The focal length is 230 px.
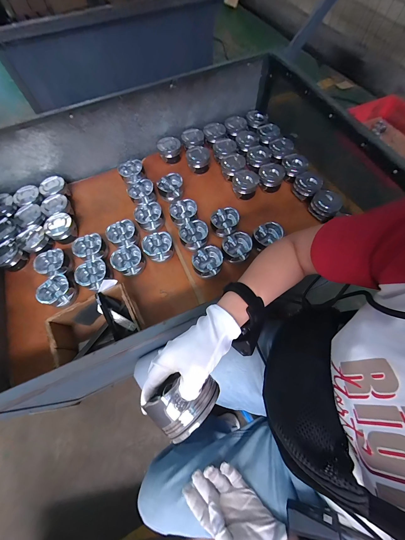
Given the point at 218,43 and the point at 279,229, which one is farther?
the point at 218,43

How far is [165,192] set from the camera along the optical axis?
2.399 feet

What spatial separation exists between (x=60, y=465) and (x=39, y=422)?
0.586ft

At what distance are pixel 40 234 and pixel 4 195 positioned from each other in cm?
22.5

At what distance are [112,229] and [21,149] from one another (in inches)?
14.84

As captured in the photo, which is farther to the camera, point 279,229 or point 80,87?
point 80,87

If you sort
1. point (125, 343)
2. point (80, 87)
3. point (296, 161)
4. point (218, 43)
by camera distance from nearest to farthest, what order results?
point (125, 343)
point (296, 161)
point (80, 87)
point (218, 43)

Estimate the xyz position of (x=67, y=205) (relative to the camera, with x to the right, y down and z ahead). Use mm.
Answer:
(-441, -210, 743)

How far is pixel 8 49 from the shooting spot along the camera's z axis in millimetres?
985

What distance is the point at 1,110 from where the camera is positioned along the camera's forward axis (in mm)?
1648

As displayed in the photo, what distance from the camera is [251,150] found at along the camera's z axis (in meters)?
0.815

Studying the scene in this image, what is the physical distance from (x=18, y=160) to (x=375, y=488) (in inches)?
41.38

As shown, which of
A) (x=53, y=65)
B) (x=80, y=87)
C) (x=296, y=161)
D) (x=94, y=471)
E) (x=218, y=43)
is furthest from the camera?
(x=218, y=43)

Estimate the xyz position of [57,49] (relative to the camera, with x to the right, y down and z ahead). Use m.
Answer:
(-0.685, -1.043, 1.077)

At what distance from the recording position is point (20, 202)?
2.427ft

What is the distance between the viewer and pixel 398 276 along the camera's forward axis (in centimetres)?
19.5

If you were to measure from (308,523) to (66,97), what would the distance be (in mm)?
1818

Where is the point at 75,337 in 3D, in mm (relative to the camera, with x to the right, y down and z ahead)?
(-331, 175, 593)

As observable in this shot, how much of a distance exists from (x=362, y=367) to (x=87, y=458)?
1.068m

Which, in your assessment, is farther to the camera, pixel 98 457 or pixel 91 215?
pixel 98 457

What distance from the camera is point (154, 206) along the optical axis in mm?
708

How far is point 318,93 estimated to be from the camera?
0.695 metres

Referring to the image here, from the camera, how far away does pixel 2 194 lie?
2.474 feet
